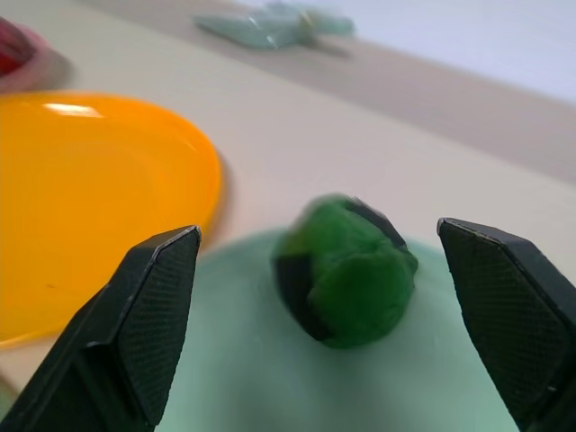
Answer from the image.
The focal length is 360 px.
Judging by eye, the surface at [507, 278] is 71 millimeters from the camera.
The surface at [245, 64] appears at a camera distance of 406 millimeters.
The image puts the surface at [60, 288] at a depth of 167 millimeters.
Between the surface at [485, 345] and the surface at [507, 278], the distance is 19 millimeters.
